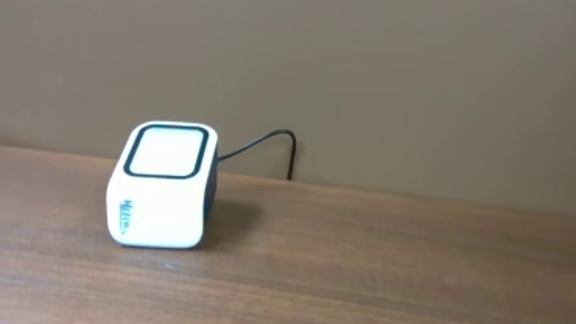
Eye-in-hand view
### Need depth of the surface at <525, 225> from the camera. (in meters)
~0.559 m

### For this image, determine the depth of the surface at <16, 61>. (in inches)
~27.1 in

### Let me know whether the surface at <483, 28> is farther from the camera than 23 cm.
Yes

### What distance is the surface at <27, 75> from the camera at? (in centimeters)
~69.1 cm

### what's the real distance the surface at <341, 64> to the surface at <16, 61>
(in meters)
~0.418 m

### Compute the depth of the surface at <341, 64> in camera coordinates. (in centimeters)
~59.1 cm

